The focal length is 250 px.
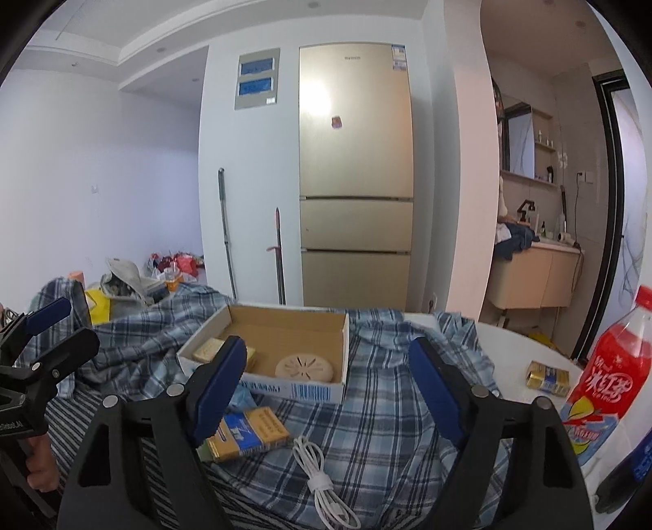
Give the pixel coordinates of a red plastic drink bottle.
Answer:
(611,379)

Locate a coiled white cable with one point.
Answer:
(314, 469)

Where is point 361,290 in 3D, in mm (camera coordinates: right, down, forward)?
(180, 91, 1222)

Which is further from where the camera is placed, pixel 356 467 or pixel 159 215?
pixel 159 215

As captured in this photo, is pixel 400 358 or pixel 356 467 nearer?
pixel 356 467

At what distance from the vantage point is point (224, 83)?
1413 millimetres

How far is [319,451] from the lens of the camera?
219 millimetres

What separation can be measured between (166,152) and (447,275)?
347.2 cm

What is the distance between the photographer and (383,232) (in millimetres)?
1124

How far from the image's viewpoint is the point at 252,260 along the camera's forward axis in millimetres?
1827

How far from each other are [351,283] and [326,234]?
0.268 meters

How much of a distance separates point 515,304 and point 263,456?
1578 mm

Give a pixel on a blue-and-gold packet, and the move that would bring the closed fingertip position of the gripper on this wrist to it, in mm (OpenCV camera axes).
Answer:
[249, 432], offset (-81, 133, 87)

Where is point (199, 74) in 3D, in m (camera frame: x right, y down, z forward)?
(-1.391, -2.195, 1.858)

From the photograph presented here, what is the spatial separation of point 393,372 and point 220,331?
316mm

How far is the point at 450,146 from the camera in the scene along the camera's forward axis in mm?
1128

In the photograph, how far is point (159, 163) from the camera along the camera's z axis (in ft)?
8.204

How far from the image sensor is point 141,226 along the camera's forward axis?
239.7 cm

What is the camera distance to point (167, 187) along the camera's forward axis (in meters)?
2.728

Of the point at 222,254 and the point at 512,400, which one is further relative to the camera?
the point at 222,254
